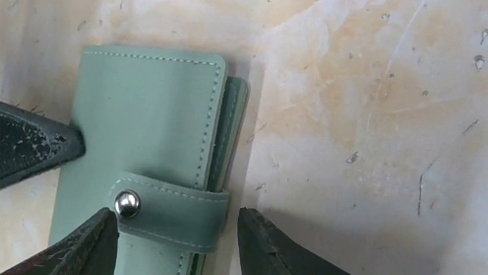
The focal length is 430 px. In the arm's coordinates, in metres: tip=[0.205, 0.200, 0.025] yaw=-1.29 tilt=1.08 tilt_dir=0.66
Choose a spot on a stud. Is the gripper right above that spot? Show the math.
Stud: at (126, 203)
Spot straight below the gripper: (179, 216)
Gap right in the picture ≈ -0.019 m
Gap up in the picture ≈ 0.005 m
Picture right, in the arm's axes = (cos(yaw), sin(yaw)) = (cos(-1.29), sin(-1.29)) = (0.277, -0.961)
Picture up, in the arm's axes = (-sin(yaw), cos(yaw)) = (0.961, 0.277)
Move = gap right × picture right + gap up × picture up = -0.019 × (0.277, -0.961) + 0.005 × (0.961, 0.277) = (0.000, 0.020) m
Target = tip + move = (0.205, 0.200) + (0.000, 0.020) = (0.205, 0.220) m
Length of the move = √(0.000² + 0.020²) = 0.02000 m
Lined up (within 0.02 m)? 0.02000 ≥ 0.02, so no
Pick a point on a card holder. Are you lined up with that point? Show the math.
Card holder: at (143, 135)
Spot straight below the gripper: (179, 216)
Gap right in the picture ≈ -0.018 m
Gap up in the picture ≈ 0.030 m
Picture right, in the arm's axes = (cos(yaw), sin(yaw)) = (cos(-1.29), sin(-1.29)) = (0.277, -0.961)
Picture up, in the arm's axes = (-sin(yaw), cos(yaw)) = (0.961, 0.277)
Move = gap right × picture right + gap up × picture up = -0.018 × (0.277, -0.961) + 0.030 × (0.961, 0.277) = (0.024, 0.026) m
Target = tip + move = (0.205, 0.200) + (0.024, 0.026) = (0.229, 0.226) m
Length of the move = √(0.024² + 0.026²) = 0.035 m
Lined up (within 0.02 m)? 0.035 ≥ 0.02, so no
